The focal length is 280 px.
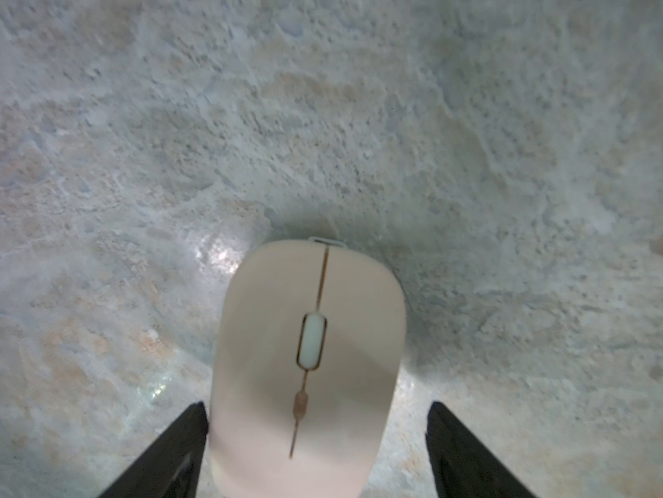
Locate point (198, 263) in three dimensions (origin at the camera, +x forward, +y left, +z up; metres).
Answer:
(0.095, 0.047, -0.005)

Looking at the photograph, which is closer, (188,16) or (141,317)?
(188,16)

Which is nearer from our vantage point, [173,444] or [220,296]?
[173,444]

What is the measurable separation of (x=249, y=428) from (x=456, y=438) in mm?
59

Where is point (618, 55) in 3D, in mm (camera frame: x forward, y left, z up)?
(78, -74, 47)

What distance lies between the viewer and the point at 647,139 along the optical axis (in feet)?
0.28

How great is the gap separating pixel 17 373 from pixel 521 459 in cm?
21.5

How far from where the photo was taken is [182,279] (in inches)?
3.80

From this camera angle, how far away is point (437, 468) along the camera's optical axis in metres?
0.09

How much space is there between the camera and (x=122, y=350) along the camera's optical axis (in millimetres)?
106

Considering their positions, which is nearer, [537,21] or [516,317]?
[537,21]

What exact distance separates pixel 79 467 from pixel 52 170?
0.13 metres

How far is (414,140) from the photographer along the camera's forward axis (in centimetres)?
8.4

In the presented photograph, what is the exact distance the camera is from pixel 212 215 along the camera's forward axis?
0.295 ft

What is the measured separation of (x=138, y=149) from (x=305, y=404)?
0.09 m

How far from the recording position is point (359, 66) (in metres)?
0.08

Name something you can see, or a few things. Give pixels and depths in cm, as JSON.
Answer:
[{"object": "loose pink mouse", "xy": [308, 367], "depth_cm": 7.8}]

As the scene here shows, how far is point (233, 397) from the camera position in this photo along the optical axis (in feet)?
0.26
